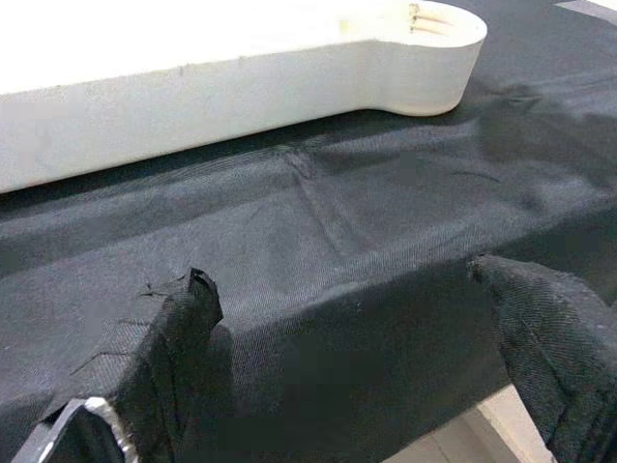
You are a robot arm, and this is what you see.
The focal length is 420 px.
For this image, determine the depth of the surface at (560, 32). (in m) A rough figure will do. approx. 0.39 m
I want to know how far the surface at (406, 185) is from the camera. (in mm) approx. 203 mm
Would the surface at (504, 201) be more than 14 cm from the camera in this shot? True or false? true
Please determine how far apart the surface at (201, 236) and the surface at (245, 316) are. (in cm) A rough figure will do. approx. 4 cm
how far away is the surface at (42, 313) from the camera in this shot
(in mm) approx. 140 mm
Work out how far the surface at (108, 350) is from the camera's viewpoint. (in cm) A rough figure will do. approx. 7 cm
